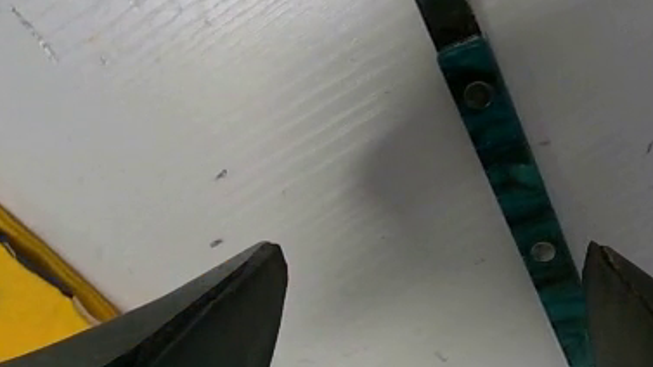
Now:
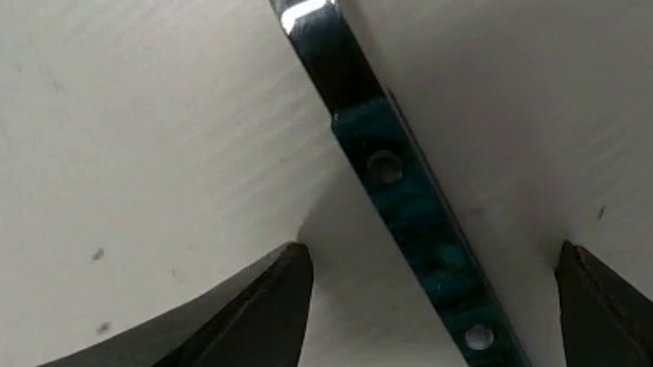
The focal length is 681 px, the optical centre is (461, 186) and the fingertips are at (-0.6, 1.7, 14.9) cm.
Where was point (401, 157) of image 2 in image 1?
[492, 86]
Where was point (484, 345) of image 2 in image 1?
[546, 259]
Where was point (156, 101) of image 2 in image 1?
[287, 39]
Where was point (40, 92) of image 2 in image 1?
[194, 29]
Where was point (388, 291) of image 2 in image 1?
[464, 212]
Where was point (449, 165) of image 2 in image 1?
[527, 99]
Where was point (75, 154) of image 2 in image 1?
[214, 84]
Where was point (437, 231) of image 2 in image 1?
[514, 153]
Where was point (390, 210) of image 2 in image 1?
[478, 131]
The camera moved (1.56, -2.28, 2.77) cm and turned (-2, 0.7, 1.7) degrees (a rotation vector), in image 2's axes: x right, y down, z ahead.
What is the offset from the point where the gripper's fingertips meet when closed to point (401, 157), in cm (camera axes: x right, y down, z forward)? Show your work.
Same point in image 1: (492, 86)
Lens distortion: small
With the camera's turn undone = (492, 86) rotated by (2, -0.7, -1.7) degrees = (480, 61)
Parallax in y = 61 − 157 = -96 px
Pixels from centre = 61 − 186 = -125 px
Depth = (focal length × move down − pixels from centre × move ahead) / parallax = (681 × (-2.28) − (-125) × 2.77) / (-96) = (-1552.68 − (-346.25)) / (-96) = -1206.43 / (-96) = 12.6 cm
Right of the camera = (x − centre x) × depth / focal length = (401 − 461) × 12.6 / 681 = -1.1 cm
Down from the camera = (y − centre y) × depth / focal length = (157 − 186) × 12.6 / 681 = -0.5 cm
From the fingertips = (right, down, depth) − fingertips = (-1.1, -0.5, 12.6) − (-0.6, 1.7, 14.9) = (-0.5, -2.2, -2.3) cm
Between the fingers? no
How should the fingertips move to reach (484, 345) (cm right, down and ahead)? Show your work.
Same point in image 1: (546, 259)
Lens distortion: small
With the camera's turn undone = (546, 259) rotated by (2, -0.7, -1.7) degrees = (539, 233)
Parallax in y = 233 − 345 = -112 px
Pixels from centre = 233 − 186 = 47 px
Depth = (focal length × move down − pixels from centre × move ahead) / parallax = (681 × (-2.28) − 47 × 2.77) / (-112) = (-1552.68 − 130.19) / (-112) = -1682.87 / (-112) = 15.0 cm
Right of the camera = (x − centre x) × depth / focal length = (484 − 461) × 15.0 / 681 = 0.5 cm
Down from the camera = (y − centre y) × depth / focal length = (345 − 186) × 15.0 / 681 = 3.5 cm
From the fingertips = (right, down, depth) − fingertips = (0.5, 3.5, 15.0) − (-0.6, 1.7, 14.9) = (1.1, 1.8, 0.1) cm
Between the fingers? maybe
